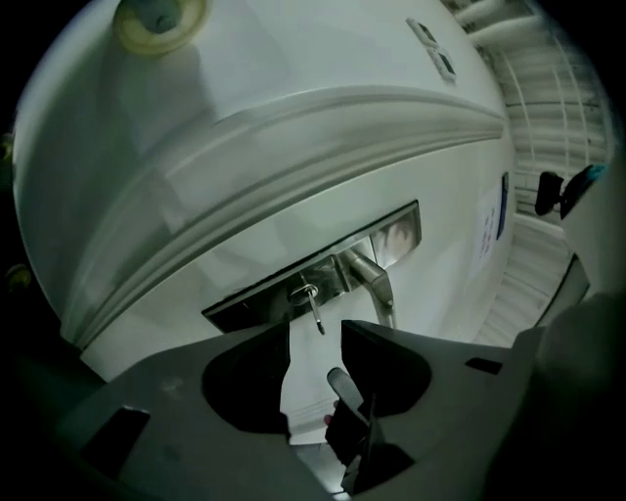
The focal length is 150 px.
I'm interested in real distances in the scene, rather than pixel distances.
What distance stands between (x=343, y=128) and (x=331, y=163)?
0.047 meters

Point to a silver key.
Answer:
(316, 307)

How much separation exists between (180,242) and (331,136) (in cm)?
20.4

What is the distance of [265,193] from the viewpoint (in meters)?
0.142

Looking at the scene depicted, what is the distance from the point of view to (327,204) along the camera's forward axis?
15.1 centimetres

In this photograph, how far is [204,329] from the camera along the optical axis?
6.26 inches

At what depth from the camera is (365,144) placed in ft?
0.501

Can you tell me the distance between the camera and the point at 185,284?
0.135 m

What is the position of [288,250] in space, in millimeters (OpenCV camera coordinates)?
(-29, 1, 156)

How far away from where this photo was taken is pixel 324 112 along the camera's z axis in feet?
0.420

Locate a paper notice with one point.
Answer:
(493, 220)

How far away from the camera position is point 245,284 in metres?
0.154

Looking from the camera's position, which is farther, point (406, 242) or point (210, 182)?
point (406, 242)

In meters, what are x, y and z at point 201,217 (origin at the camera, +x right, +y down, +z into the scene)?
(-0.119, -0.034, 0.131)

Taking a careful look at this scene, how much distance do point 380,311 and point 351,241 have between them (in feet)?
0.278

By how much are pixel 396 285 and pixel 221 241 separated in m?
0.263

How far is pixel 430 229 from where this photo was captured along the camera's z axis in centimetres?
21.3

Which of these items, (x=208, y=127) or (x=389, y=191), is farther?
(x=389, y=191)

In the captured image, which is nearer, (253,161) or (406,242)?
(253,161)
